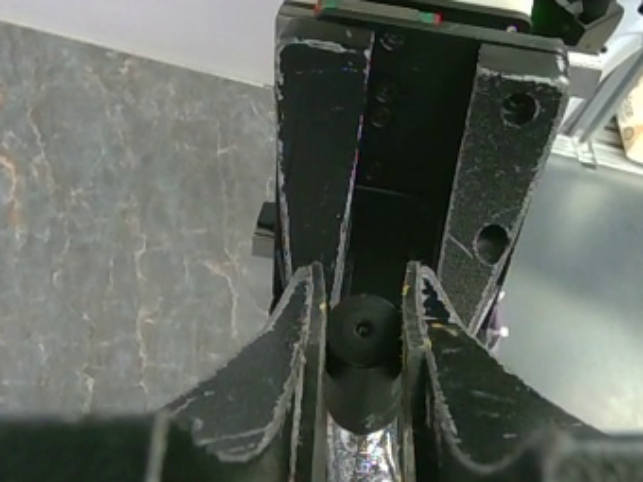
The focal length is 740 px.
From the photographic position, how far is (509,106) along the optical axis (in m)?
0.161

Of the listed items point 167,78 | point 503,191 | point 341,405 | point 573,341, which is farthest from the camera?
point 167,78

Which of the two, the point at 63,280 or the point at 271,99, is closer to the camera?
the point at 63,280

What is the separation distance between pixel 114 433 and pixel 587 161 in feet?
2.937

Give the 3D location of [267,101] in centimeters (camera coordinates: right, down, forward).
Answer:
(-5.6, -14.8, 78.1)

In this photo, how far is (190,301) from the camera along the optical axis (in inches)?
24.05

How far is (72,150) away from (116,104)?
7.4 centimetres

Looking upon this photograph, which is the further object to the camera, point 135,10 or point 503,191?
point 135,10

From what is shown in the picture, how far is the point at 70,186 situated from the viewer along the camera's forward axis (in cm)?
64.8

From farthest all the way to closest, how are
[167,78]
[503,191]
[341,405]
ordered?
[167,78], [503,191], [341,405]

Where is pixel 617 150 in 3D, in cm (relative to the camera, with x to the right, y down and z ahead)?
(36.8, -11.2, 89.0)

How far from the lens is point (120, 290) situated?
60.0 cm

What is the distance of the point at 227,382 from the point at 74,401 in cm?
48.2

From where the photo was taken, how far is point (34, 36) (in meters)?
0.746

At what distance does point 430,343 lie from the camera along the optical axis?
0.337ft

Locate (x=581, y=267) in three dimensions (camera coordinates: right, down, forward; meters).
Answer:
(0.269, 0.027, 0.753)

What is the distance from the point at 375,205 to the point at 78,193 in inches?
19.55

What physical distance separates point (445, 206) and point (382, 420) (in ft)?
0.225

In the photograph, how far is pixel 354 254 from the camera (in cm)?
21.3

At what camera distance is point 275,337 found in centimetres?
10.8

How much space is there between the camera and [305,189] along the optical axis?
0.175 m

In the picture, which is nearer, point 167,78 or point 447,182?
point 447,182

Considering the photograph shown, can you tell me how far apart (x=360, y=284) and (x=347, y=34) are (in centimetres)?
8.2
